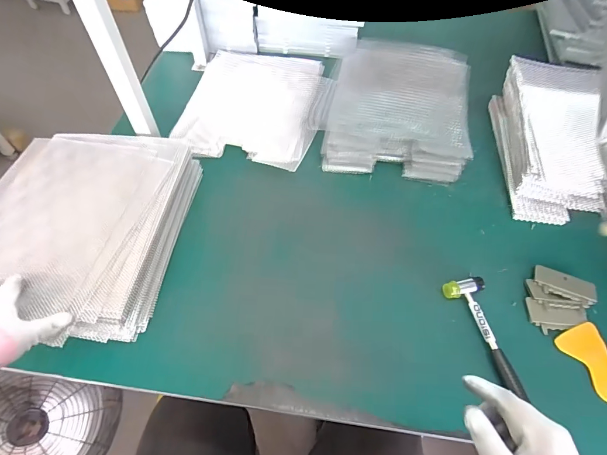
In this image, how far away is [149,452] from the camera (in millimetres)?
612

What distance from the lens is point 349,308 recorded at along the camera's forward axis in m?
0.66

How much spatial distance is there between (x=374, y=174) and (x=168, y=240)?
0.40m

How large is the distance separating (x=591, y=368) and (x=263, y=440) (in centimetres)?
95.1

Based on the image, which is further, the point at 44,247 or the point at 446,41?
the point at 446,41

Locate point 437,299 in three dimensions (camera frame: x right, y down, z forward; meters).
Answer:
(0.220, 0.118, 0.583)

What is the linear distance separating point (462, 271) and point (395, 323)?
144 millimetres

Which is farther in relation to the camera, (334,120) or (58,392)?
(58,392)

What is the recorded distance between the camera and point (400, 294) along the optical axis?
625 mm

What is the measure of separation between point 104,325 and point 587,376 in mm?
670

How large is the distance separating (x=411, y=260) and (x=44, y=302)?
559 millimetres

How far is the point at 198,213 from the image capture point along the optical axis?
0.65m

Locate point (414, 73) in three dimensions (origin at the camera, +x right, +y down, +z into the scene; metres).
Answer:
(0.245, -0.338, 0.781)

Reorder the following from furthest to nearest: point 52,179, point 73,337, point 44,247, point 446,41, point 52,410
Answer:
point 446,41 > point 52,410 > point 52,179 > point 44,247 > point 73,337

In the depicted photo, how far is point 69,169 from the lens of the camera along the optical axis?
0.62 meters

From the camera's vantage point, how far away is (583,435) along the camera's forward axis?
518mm

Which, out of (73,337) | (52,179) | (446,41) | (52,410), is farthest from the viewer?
(446,41)

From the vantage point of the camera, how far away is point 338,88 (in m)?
0.79

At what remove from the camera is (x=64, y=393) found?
35.57 inches

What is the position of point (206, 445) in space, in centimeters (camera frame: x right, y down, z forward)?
(-17.2, 38.7, 63.1)

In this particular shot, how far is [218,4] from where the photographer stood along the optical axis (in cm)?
82.7

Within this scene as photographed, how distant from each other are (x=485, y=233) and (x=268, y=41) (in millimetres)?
690
